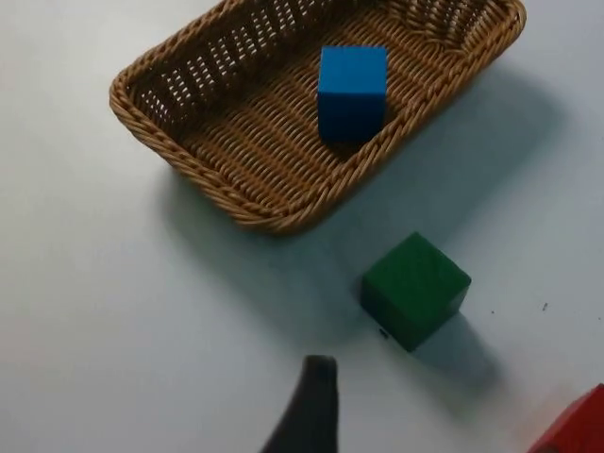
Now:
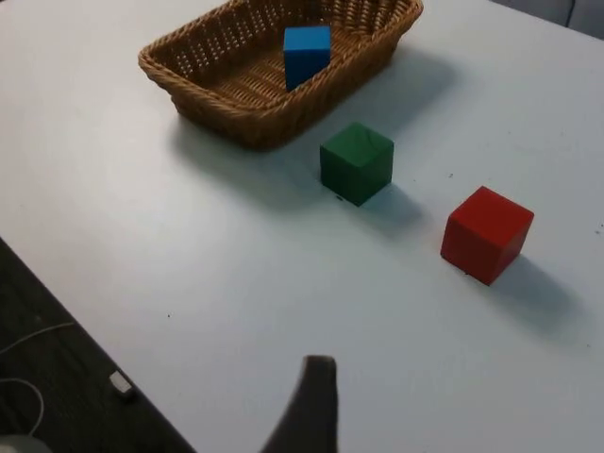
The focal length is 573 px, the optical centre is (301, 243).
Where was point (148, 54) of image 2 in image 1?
[124, 87]
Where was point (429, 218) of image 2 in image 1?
[512, 381]
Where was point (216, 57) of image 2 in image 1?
[224, 71]
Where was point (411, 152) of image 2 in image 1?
[490, 254]
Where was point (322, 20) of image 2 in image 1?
[375, 3]
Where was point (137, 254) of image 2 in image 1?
[100, 411]
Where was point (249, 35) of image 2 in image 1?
[271, 34]
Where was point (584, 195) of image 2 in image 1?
out of view
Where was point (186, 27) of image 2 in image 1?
[181, 36]
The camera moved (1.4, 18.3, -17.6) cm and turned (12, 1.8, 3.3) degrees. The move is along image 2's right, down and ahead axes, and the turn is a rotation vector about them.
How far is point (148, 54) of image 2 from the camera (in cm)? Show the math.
In image 1: (124, 87)
Lens distortion: small
Corrected for the turn = (124, 87) rotated by (-12, -1.8, -3.3) degrees = (105, 220)
Shift in y = 220 - 54 = 166 px
Pixels from centre = 220 - 243 = -23 px
Depth = (focal length * move down - pixels from centre * move ahead) / shift = (573 * 18.3 - (-23) * (-17.6)) / 166 = (10485.9 - 404.8) / 166 = 10081.1 / 166 = 60.7 cm
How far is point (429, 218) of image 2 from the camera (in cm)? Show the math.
In image 1: (512, 381)
Lens distortion: small
Corrected for the turn = (512, 381) rotated by (-12, -1.8, -3.3) degrees = (518, 501)
Shift in y = 501 - 218 = 283 px
Pixels from centre = 501 - 243 = 258 px
Depth = (focal length * move down - pixels from centre * move ahead) / shift = (573 * 18.3 - 258 * (-17.6)) / 283 = (10485.9 - (-4540.8)) / 283 = 15026.7 / 283 = 53.1 cm
